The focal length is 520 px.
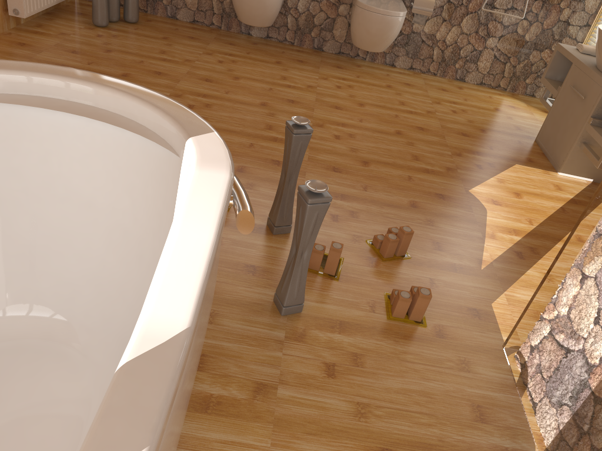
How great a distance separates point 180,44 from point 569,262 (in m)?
3.09

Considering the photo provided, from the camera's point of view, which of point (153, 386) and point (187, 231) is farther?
point (187, 231)

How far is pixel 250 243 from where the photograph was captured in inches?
78.3

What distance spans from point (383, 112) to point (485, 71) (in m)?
1.37

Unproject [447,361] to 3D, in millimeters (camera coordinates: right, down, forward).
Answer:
(474, 440, 1685)

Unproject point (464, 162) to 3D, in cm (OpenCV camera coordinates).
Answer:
(94, -36, 299)

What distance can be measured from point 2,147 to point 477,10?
12.1 feet

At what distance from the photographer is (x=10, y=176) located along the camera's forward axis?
1.32 m

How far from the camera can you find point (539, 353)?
156 cm

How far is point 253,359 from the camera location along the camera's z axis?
1541 mm

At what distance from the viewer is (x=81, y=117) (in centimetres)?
128

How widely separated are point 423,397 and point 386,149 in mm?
1680

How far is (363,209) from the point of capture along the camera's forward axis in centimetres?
236

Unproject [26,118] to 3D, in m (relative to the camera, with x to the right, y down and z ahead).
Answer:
(-0.67, -0.26, 1.27)

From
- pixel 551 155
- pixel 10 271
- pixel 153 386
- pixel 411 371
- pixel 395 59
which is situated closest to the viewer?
pixel 153 386

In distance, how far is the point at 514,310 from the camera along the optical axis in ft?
6.44

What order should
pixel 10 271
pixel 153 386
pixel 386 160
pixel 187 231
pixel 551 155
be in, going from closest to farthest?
pixel 153 386 → pixel 187 231 → pixel 10 271 → pixel 386 160 → pixel 551 155

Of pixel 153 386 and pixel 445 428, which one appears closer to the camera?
pixel 153 386

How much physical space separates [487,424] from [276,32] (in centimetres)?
348

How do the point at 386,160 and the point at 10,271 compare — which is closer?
the point at 10,271

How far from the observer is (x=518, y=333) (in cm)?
170

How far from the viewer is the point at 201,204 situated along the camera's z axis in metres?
0.96

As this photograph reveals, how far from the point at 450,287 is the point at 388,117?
1632 mm
